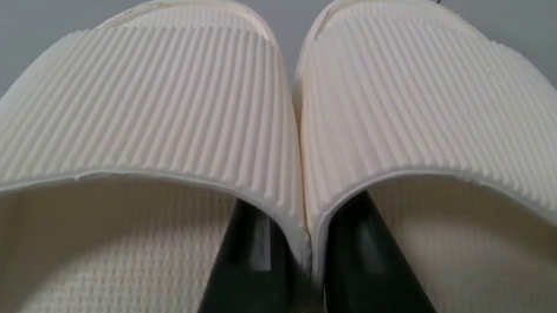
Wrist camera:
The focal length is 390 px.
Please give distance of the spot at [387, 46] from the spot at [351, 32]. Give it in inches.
0.6 inches
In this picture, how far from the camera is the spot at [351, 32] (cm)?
14.0 centimeters
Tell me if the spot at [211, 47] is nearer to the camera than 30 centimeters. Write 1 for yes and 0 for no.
1
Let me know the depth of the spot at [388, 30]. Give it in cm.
13.8 centimeters
